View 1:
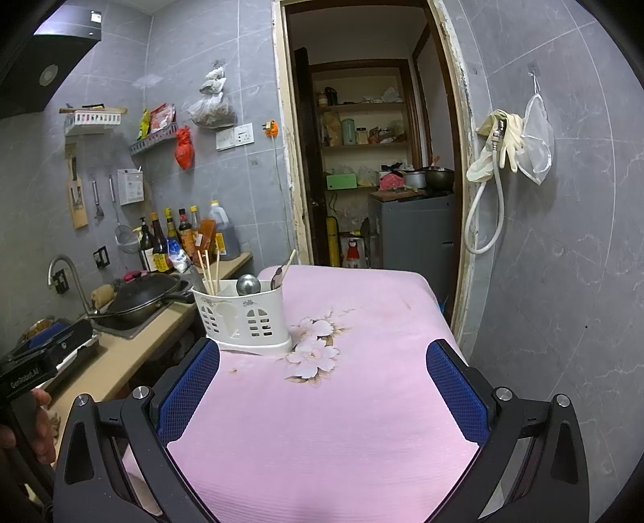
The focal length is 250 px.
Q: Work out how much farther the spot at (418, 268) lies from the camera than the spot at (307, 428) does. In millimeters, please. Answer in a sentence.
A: The range offset of the spot at (418, 268) beyond the spot at (307, 428) is 1079 mm.
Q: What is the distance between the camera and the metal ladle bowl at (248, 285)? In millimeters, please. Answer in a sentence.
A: From the viewpoint of this photo, the metal ladle bowl at (248, 285) is 395 mm away.
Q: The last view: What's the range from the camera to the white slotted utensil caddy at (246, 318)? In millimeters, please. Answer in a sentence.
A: The white slotted utensil caddy at (246, 318) lies at roughly 407 mm from the camera.
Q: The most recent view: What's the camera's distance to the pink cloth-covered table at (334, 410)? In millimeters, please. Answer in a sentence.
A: From where the picture was taken, the pink cloth-covered table at (334, 410) is about 302 mm away.
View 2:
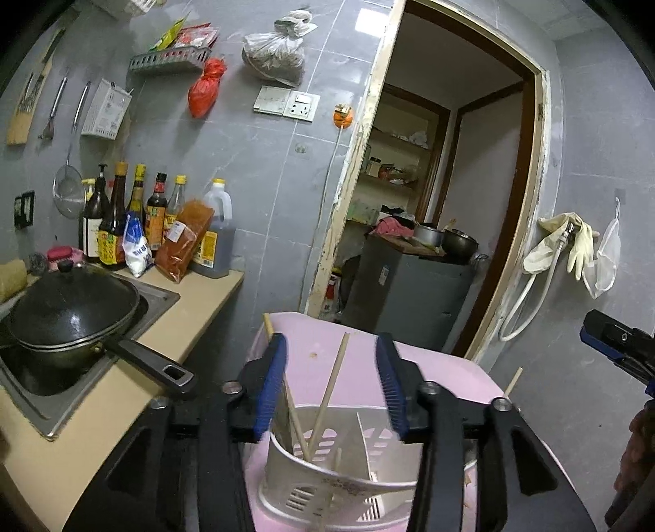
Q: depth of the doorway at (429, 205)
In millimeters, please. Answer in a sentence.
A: From where the picture was taken, the doorway at (429, 205) is about 1865 mm away.
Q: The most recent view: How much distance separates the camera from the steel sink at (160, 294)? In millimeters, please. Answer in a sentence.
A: The camera is separated from the steel sink at (160, 294) by 448 mm.
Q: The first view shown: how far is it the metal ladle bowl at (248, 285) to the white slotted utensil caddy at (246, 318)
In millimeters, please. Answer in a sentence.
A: A string stretched from the metal ladle bowl at (248, 285) to the white slotted utensil caddy at (246, 318) would measure 60 mm.
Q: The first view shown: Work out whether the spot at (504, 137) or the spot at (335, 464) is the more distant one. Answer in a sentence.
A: Of the spot at (504, 137) and the spot at (335, 464), the one with the larger depth is the spot at (504, 137).
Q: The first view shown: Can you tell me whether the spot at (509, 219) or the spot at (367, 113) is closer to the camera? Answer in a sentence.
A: Comparing how far the spot at (509, 219) and the spot at (367, 113) are from the camera, the nearer is the spot at (509, 219).
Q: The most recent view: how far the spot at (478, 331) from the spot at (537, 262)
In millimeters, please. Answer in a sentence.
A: The estimated distance from the spot at (537, 262) to the spot at (478, 331) is 388 mm.
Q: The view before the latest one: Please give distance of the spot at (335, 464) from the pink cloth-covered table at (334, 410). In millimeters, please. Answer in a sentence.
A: From the spot at (335, 464) to the pink cloth-covered table at (334, 410) it is 87 mm.
